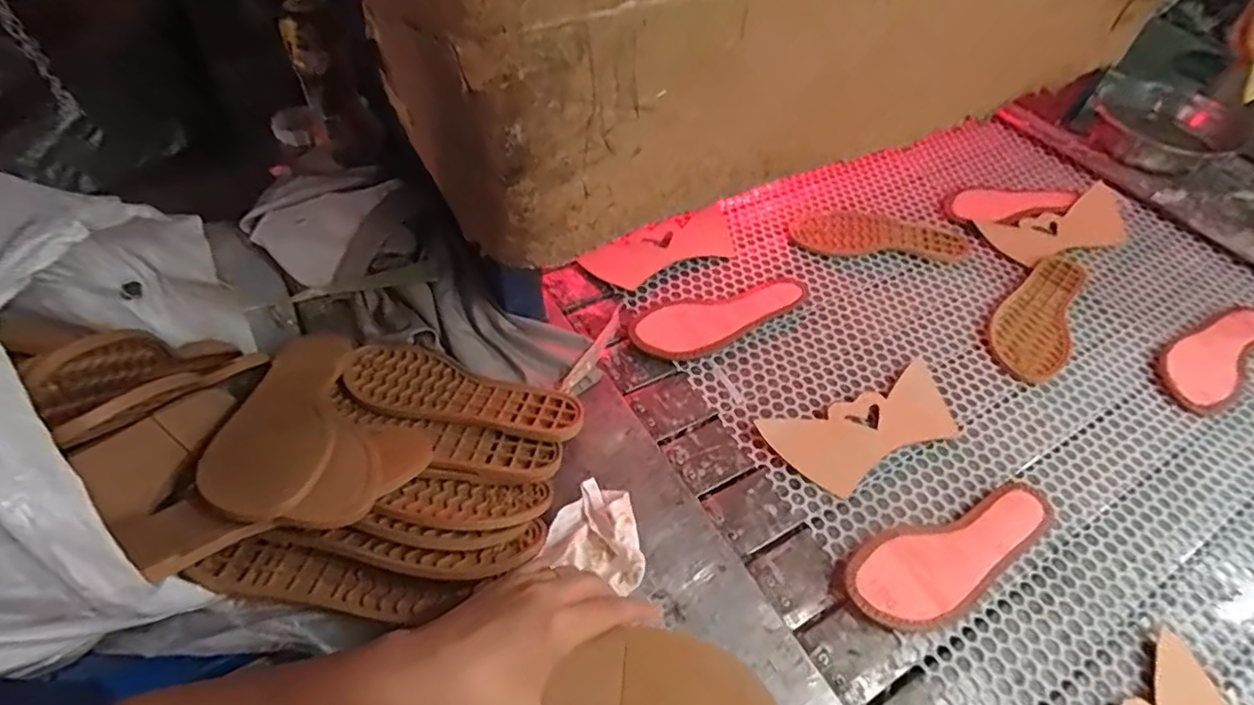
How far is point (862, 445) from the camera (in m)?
0.590
